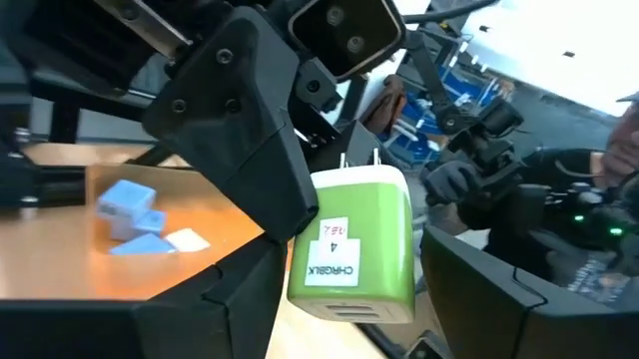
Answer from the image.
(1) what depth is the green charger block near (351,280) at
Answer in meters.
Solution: The depth is 0.09 m.
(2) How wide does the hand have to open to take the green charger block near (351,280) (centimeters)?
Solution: Probably around 3 cm.
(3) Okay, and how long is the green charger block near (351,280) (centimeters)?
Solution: Roughly 5 cm.
